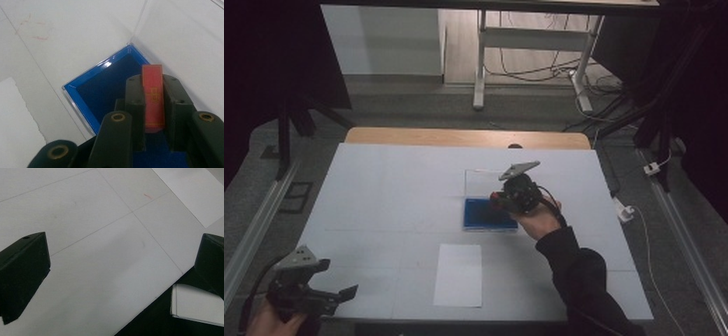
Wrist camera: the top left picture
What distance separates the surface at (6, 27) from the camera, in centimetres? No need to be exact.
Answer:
24 centimetres
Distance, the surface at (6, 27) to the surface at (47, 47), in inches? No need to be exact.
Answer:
3 inches
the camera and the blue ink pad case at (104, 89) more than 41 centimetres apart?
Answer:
no
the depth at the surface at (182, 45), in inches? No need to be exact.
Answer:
8 inches
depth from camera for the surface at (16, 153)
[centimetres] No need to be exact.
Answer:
17 centimetres
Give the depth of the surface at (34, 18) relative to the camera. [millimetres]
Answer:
242 millimetres
